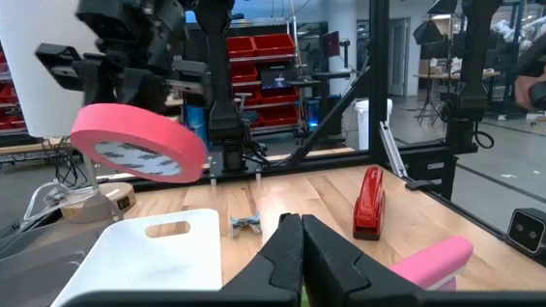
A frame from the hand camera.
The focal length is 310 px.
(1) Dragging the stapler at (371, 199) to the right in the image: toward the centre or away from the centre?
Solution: away from the centre
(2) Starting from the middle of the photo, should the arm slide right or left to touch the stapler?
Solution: right
